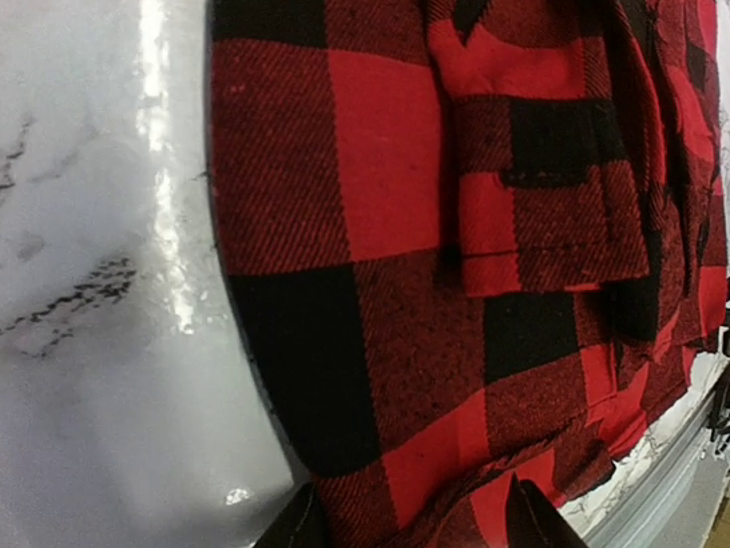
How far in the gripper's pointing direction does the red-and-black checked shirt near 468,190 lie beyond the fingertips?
1.1 inches
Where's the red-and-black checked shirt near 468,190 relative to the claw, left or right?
Right
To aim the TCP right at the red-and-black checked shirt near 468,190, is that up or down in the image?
Up
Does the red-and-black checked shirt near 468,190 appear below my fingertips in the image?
No
